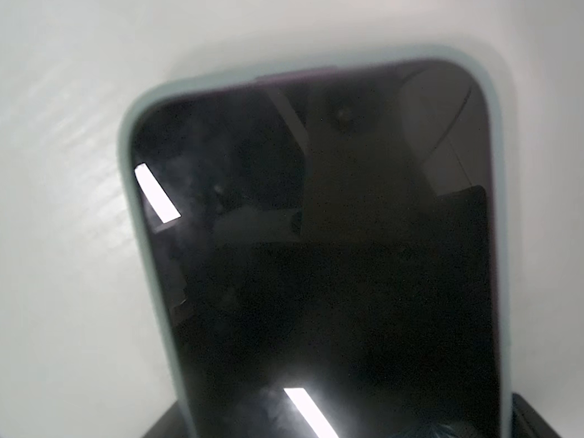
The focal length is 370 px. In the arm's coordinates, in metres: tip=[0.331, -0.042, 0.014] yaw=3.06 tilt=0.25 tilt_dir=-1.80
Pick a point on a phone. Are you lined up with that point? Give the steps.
Phone: pixel (328, 417)
Going straight down, the gripper lands at: (348, 408)
Gap right in the picture ≈ -0.005 m
Gap up in the picture ≈ 0.007 m (measured in the arm's xy plane; from this camera angle, the point appears below the landing spot)
Picture right, in the arm's axes = (cos(yaw), sin(yaw)) = (cos(3.06), sin(3.06)) = (-0.997, 0.082)
Picture up, in the arm's axes = (-sin(yaw), cos(yaw)) = (-0.082, -0.997)
Move = gap right × picture right + gap up × picture up = -0.005 × (-0.997, 0.082) + 0.007 × (-0.082, -0.997) = (0.004, -0.007) m
Goal = tip + move = (0.331, -0.042) + (0.004, -0.007) = (0.335, -0.049) m
Length of the move = √(0.004² + (-0.007)²) = 0.008 m
Lined up (within 0.02 m)? 0.008 < 0.02, so yes
